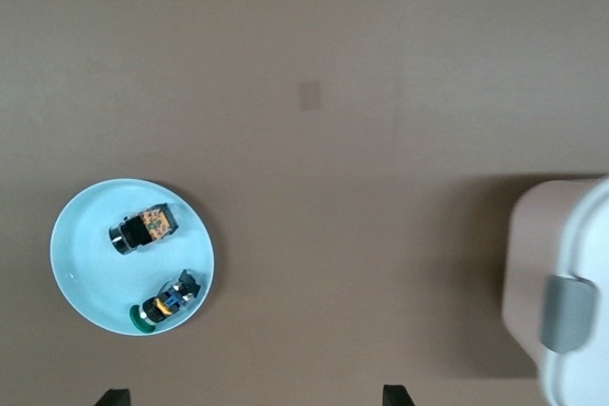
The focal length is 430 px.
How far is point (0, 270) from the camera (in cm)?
50.3
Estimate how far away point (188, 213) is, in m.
0.482
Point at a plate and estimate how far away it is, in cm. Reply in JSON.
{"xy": [103, 281], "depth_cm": 50.3}
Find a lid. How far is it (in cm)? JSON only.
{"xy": [588, 308], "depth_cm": 34.8}
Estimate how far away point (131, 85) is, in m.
0.455
